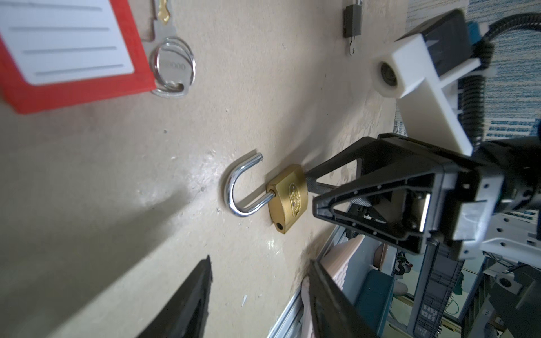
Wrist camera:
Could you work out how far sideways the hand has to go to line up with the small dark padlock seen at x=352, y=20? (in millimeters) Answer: Estimate: 106 millimeters right.
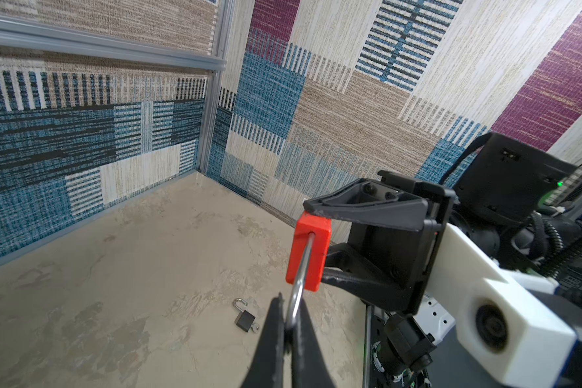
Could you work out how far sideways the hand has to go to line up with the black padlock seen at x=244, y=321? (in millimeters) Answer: Estimate: 90 millimeters left.
